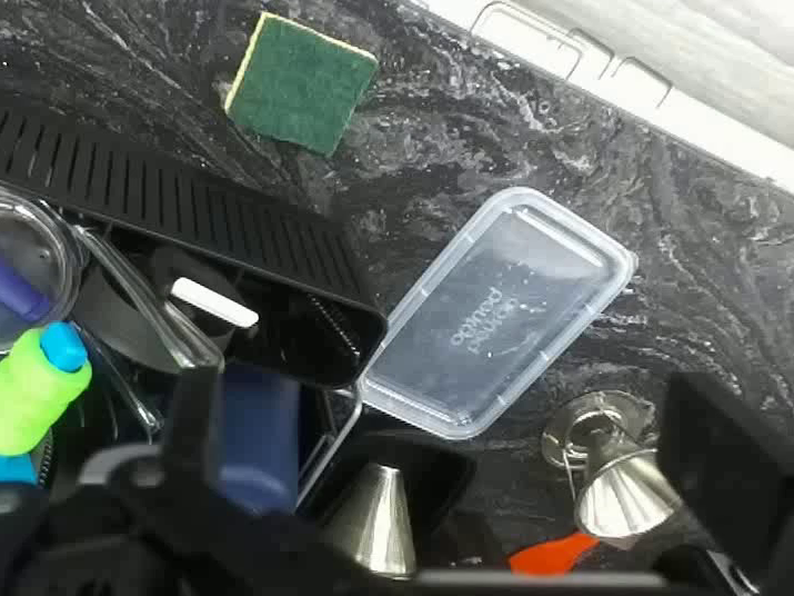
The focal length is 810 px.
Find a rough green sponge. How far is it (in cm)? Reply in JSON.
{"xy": [304, 75], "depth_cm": 52.2}
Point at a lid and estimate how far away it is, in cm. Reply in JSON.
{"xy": [526, 275], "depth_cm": 64.8}
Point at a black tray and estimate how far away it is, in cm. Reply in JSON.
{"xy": [161, 202], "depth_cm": 44.2}
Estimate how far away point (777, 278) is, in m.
0.69
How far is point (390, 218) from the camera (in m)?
0.60
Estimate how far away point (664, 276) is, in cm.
67.4
